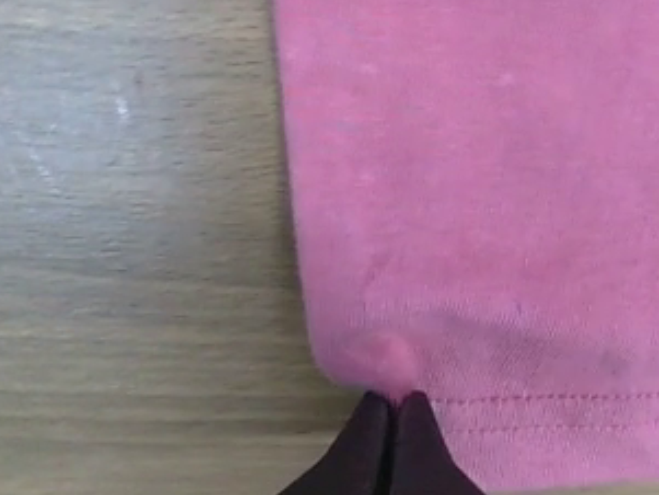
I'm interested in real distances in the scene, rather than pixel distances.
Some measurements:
> Give me the direct distance from the point at (274, 272) to the point at (327, 14).
Estimated: 4.1 centimeters.
> What's the distance to the point at (574, 274) from the camera position?
Approximately 13.9 centimeters.
> What is the Euclidean distance between the point at (574, 274) and the point at (329, 226)?
The distance is about 4.1 centimeters.
> Let me check the distance from the point at (88, 97) to the point at (84, 12).
About 1.2 centimeters apart.
> Estimate the camera's range to the point at (364, 180).
It's roughly 13.2 centimeters from the lens.
